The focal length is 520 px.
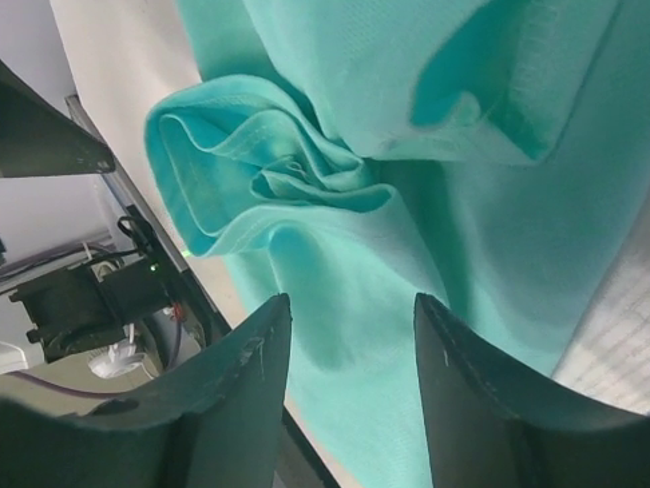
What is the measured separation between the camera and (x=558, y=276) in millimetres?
131

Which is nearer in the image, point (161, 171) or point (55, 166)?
point (161, 171)

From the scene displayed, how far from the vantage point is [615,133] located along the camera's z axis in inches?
4.05

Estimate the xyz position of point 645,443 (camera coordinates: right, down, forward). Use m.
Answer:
(0.023, 0.014, 0.036)

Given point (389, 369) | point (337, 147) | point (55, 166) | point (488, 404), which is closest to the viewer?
point (488, 404)

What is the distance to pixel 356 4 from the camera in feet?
0.413

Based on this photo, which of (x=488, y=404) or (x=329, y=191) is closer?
(x=488, y=404)

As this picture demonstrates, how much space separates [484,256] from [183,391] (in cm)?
9.7

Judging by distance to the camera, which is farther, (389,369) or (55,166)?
(55,166)

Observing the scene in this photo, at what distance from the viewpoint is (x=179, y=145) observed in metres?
0.238

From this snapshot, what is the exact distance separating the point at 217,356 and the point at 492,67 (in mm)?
83

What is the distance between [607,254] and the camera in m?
0.118

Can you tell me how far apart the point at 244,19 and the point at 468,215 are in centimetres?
12.7

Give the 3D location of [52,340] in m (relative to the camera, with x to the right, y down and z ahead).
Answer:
(-0.267, 0.095, 0.525)

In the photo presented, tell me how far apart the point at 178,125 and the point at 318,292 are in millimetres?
96

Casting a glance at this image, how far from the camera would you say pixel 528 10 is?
9.9cm

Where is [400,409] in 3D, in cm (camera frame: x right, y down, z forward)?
(2.9, 6.4, 19.9)

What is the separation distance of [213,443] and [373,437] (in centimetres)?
16.5

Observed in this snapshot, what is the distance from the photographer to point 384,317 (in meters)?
0.185

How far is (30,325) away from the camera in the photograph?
1.696 feet

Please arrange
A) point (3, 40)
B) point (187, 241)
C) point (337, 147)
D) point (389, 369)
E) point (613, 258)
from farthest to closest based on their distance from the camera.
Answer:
point (3, 40)
point (187, 241)
point (389, 369)
point (337, 147)
point (613, 258)

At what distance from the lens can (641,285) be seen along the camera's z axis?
118mm

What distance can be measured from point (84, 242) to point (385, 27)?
933 mm
